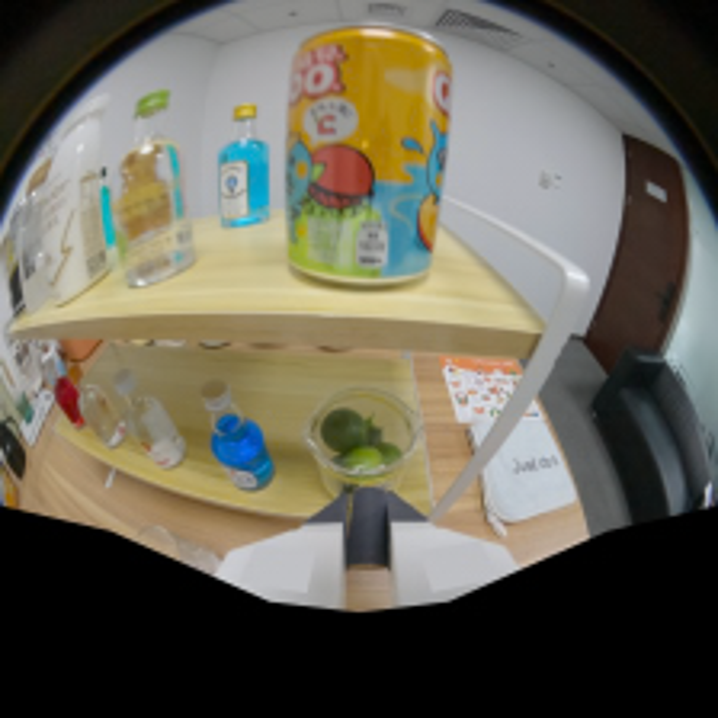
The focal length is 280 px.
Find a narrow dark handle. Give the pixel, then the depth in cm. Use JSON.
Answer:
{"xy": [370, 536], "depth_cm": 9.9}

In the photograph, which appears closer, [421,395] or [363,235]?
[363,235]

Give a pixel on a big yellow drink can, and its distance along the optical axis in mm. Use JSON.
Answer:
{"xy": [370, 152], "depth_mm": 58}

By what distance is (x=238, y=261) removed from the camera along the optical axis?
111 millimetres

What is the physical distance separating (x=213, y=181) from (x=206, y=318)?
2.129m

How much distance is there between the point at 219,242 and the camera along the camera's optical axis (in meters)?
0.140

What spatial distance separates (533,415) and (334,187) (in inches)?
22.13

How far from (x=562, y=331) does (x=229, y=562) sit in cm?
12.7

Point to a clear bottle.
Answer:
(152, 209)

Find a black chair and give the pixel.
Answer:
(658, 434)

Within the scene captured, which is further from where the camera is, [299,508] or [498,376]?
[498,376]

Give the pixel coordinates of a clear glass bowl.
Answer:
[367,440]

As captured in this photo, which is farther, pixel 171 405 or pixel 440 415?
pixel 440 415

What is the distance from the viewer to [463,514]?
33.2 cm

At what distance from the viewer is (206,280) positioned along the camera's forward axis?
9.4 cm

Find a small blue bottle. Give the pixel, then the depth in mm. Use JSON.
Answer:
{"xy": [245, 168], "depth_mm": 139}

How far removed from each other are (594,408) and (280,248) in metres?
2.118

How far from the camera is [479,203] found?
157.8cm

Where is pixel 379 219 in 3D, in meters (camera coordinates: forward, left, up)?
(0.071, -0.006, 0.040)

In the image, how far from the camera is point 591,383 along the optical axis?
1.666m

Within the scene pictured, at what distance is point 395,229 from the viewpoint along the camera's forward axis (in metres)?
0.074

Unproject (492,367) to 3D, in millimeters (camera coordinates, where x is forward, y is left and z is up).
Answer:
(592, -304, -14)

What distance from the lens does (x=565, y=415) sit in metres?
1.404
